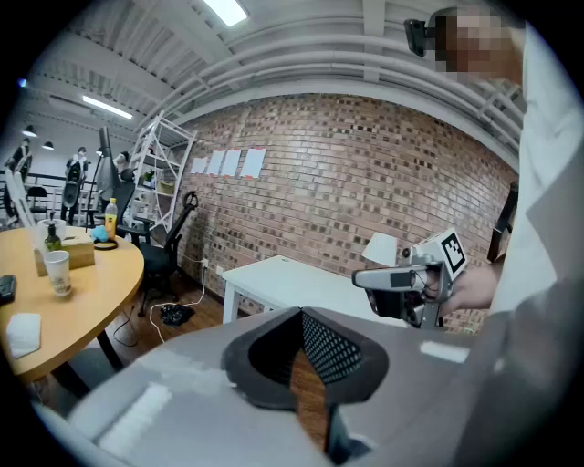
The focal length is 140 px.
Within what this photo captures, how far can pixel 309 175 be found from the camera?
1.036m

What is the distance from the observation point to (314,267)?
3.313 ft

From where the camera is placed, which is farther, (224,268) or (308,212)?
(224,268)

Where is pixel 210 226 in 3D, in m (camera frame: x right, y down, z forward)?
(-0.944, -0.127, 1.381)

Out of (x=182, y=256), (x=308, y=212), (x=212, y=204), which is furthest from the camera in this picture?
(x=182, y=256)

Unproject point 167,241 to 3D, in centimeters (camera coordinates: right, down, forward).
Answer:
(-109.3, 2.6, 92.8)

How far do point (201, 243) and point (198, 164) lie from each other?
3.461 feet

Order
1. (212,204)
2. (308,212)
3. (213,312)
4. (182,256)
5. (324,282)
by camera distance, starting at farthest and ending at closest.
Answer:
(182,256) > (212,204) > (213,312) > (308,212) > (324,282)

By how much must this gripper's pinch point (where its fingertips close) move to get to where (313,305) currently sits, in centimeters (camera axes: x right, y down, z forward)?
(6.0, 20.6, 39.2)

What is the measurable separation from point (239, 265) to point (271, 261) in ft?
1.740

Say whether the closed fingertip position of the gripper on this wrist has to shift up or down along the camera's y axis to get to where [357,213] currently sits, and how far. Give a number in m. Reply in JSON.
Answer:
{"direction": "up", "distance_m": 0.227}

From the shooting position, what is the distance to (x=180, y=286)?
136.2 centimetres

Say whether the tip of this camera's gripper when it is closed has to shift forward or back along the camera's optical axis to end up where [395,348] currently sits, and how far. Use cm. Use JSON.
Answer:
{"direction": "back", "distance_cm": 6.5}

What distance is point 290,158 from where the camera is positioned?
108.2cm

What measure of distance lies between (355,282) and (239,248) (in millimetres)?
1233

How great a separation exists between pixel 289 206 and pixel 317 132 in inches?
27.33

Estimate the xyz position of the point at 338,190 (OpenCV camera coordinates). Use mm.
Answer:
(313, -357, 972)

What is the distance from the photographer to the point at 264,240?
3.826ft

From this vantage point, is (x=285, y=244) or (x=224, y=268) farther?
(x=224, y=268)

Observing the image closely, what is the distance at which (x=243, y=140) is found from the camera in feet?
4.081

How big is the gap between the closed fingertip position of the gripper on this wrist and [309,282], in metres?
0.642

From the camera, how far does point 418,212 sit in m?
0.790

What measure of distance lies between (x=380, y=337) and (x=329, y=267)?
979 millimetres

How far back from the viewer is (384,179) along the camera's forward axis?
0.862 meters

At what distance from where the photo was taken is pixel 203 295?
1397mm

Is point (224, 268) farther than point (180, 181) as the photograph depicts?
No

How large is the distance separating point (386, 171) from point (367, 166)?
0.482ft
